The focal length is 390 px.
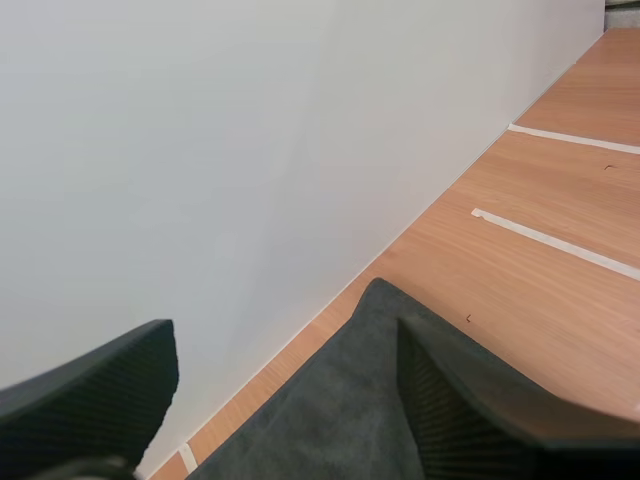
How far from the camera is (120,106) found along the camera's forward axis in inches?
10.78

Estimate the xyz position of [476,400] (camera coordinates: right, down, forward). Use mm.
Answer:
(25, 28, 65)

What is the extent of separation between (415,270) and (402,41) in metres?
0.257

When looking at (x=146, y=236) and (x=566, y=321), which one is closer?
(x=146, y=236)

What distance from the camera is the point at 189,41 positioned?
0.283 m

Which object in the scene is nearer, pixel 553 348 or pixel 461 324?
pixel 553 348

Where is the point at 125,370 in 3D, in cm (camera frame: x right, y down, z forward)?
(-4.8, 3.1, 9.1)

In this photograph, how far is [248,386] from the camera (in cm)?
46.8

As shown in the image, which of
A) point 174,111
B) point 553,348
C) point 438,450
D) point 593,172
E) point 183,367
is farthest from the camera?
point 593,172

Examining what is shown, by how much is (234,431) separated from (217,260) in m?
0.207

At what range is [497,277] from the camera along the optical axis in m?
0.425

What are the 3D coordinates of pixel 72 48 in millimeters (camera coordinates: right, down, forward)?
(-162, -121, 245)

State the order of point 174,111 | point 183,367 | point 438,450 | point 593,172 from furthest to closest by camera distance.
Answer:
point 593,172 > point 183,367 > point 174,111 > point 438,450

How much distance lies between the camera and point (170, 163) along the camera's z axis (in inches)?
12.22

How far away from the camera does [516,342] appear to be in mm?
371

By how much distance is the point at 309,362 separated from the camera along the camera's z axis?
1.475ft

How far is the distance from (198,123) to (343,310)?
280mm

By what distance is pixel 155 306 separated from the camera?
0.354 m

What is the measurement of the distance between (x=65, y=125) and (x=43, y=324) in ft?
0.516

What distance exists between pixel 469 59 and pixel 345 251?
27.7 centimetres

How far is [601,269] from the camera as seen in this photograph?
1.249 ft

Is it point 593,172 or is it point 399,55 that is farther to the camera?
point 593,172

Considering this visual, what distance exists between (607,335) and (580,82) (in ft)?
1.348
